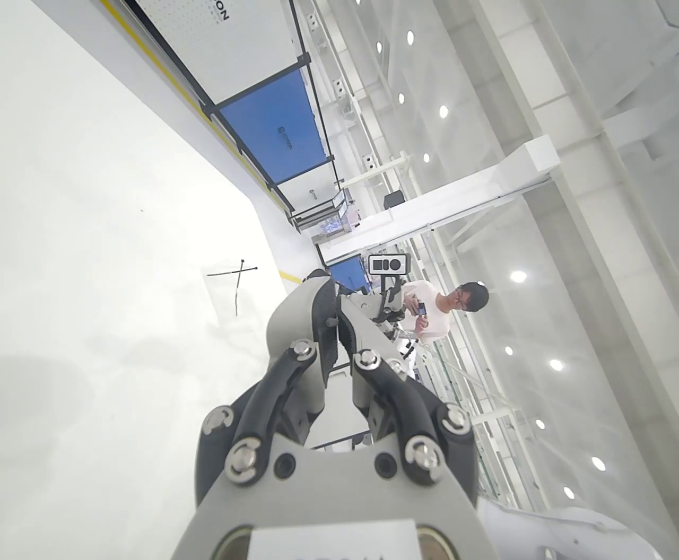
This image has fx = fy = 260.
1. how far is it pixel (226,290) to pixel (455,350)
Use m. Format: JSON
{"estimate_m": 5.59}
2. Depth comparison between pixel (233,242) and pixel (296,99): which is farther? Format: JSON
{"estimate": "pixel (296,99)"}
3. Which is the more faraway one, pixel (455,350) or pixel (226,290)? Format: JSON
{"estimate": "pixel (455,350)"}
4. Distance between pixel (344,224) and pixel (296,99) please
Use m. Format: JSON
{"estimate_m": 2.13}
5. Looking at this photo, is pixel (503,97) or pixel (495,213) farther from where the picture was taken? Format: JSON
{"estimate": "pixel (495,213)"}
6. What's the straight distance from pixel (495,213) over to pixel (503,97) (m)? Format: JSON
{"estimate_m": 1.49}
